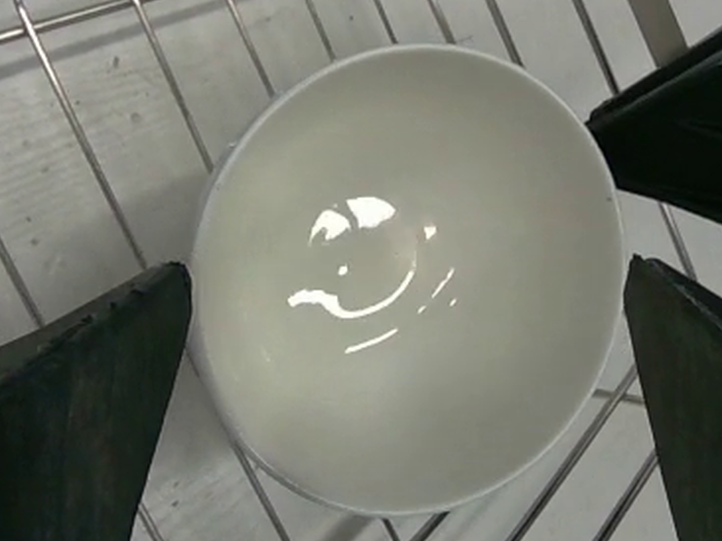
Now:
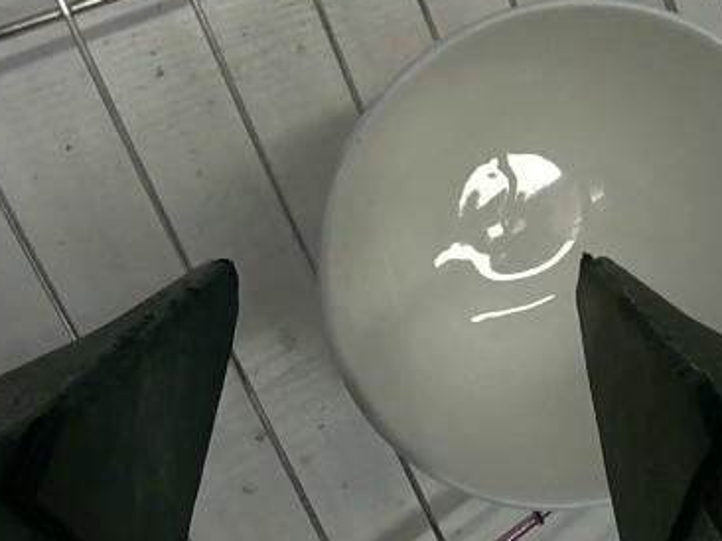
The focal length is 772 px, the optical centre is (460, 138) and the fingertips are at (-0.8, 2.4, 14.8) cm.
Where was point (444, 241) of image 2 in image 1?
[295, 286]
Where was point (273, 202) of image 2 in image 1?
[119, 265]
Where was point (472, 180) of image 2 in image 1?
[317, 225]
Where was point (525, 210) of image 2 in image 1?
[366, 250]
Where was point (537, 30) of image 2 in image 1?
[370, 76]
